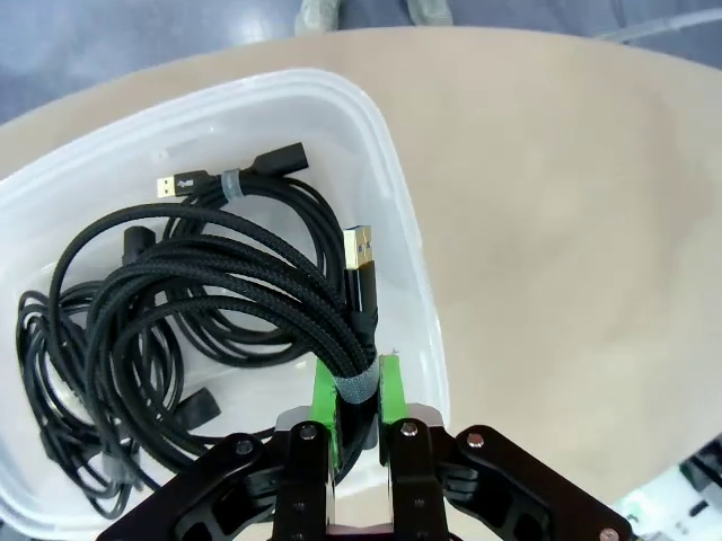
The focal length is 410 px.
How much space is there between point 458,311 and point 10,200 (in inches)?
12.40

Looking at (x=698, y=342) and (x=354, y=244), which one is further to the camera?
(x=698, y=342)

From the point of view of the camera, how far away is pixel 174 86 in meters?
0.246

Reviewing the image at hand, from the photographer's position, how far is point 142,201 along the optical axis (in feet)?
0.788

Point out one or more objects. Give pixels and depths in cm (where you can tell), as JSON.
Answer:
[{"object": "gold USB plug", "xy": [358, 249], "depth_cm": 12.1}, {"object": "small plug", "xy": [175, 184], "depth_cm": 23.5}, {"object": "coiled black cable", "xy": [226, 304]}]

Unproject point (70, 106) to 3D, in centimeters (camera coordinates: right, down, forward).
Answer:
(-21.5, -12.8, 23.1)

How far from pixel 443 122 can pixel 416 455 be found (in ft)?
0.830

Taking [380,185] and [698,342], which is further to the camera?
[698,342]

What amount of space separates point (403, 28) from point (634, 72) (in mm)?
241

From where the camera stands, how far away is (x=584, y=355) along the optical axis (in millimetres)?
364

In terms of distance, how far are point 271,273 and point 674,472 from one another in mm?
1012

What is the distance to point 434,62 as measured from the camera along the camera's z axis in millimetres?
272

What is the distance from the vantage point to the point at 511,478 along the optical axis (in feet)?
0.282

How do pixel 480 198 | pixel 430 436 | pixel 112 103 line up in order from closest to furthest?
1. pixel 430 436
2. pixel 112 103
3. pixel 480 198

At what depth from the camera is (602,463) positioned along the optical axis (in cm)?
42.2

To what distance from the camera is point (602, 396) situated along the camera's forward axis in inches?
15.18

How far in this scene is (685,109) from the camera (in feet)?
1.050

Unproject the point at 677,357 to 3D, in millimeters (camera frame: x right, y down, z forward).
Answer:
(404, 101, 403)
